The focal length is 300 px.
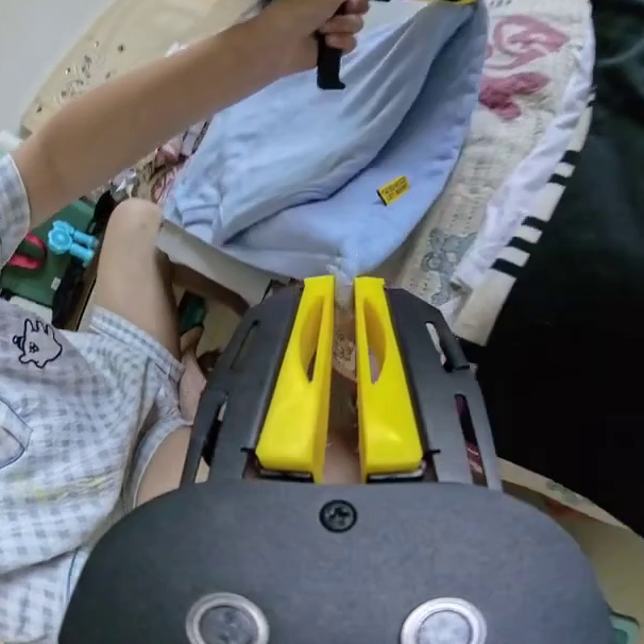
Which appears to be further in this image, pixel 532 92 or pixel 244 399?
pixel 532 92

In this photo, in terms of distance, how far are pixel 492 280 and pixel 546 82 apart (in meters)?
0.302

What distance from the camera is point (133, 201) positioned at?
686 mm

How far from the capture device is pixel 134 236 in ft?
2.197

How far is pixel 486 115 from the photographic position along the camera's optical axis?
10.87 inches

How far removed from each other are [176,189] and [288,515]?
0.807 meters

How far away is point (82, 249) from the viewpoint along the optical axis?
1.049m

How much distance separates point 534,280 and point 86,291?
4.788 ft

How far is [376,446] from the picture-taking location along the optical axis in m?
0.066

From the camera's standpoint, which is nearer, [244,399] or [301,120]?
[244,399]

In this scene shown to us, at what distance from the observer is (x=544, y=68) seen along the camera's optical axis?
0.223 meters

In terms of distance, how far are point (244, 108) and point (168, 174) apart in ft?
1.418

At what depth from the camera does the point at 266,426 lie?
7.1 cm

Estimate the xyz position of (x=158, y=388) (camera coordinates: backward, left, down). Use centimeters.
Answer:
(-66.5, 39.5, 16.8)

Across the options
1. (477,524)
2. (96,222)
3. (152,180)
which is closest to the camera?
(477,524)

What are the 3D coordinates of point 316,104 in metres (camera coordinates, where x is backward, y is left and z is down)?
(-0.395, 0.013, -0.341)

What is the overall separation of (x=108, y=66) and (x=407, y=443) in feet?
6.878

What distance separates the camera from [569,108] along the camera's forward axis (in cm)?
18.5

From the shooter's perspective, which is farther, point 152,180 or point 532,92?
point 152,180

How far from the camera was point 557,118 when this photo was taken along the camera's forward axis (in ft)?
0.641

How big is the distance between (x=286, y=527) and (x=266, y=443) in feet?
0.074

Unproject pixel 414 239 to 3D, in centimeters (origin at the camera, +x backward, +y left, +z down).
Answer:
(-30.8, -10.2, -8.9)

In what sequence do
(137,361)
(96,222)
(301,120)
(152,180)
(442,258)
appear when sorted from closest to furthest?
(442,258) → (301,120) → (137,361) → (152,180) → (96,222)
